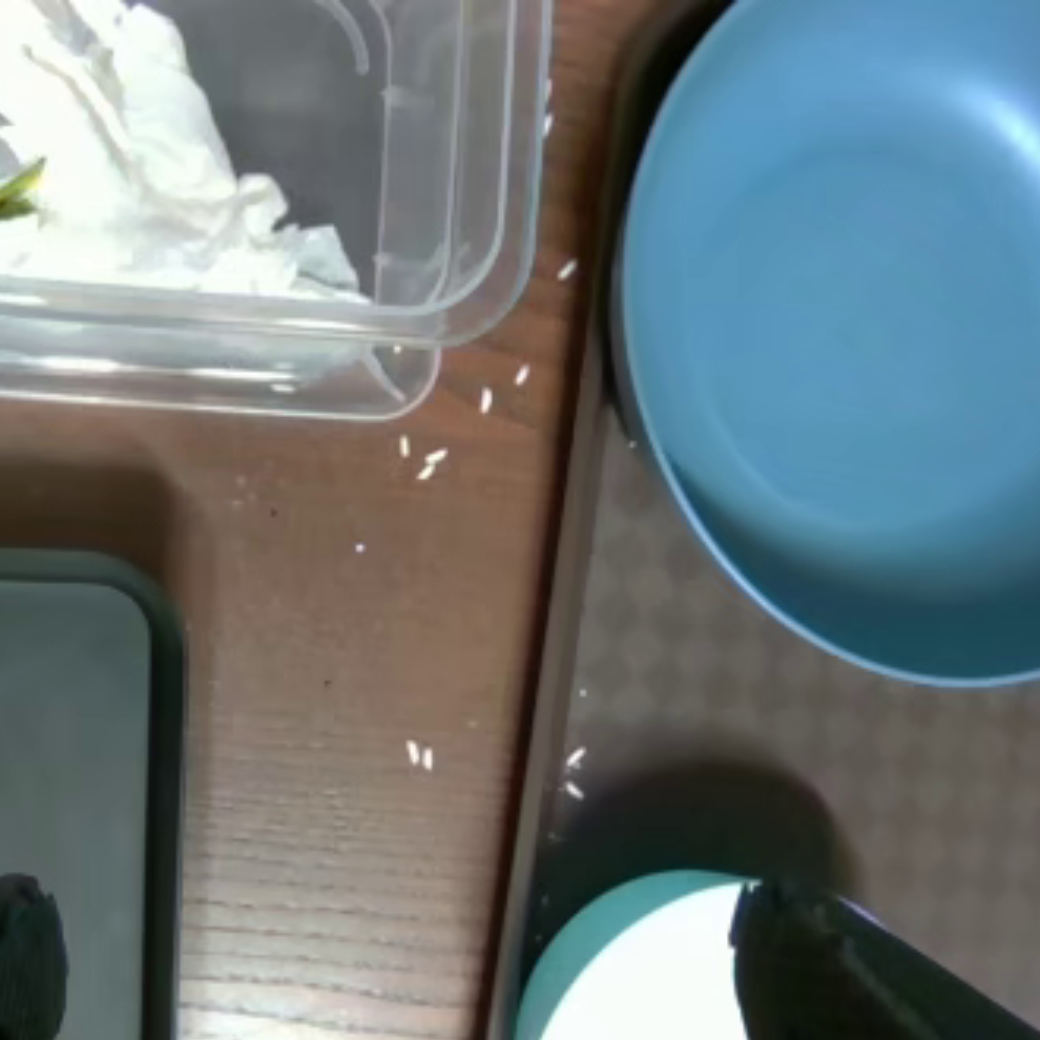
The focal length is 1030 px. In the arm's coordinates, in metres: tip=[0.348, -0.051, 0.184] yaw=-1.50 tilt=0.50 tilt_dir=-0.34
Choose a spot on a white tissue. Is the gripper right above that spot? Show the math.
White tissue: pixel (149, 219)
Going straight down, the gripper lands at: (242, 687)
Gap right in the picture ≈ -0.024 m
Gap up in the picture ≈ 0.109 m
Picture right, in the arm's axes = (cos(yaw), sin(yaw)) = (cos(-1.50), sin(-1.50)) = (0.071, -0.997)
Picture up, in the arm's axes = (-sin(yaw), cos(yaw)) = (0.997, 0.071)
Move = gap right * picture right + gap up * picture up = -0.024 * (0.071, -0.997) + 0.109 * (0.997, 0.071) = (0.107, 0.032) m
Target = tip + move = (0.348, -0.051) + (0.107, 0.032) = (0.455, -0.019) m
Distance to move = sqrt(0.107^2 + 0.032^2) = 0.112 m
Lined up (within 0.02 m)? 0.112 >= 0.02, so no
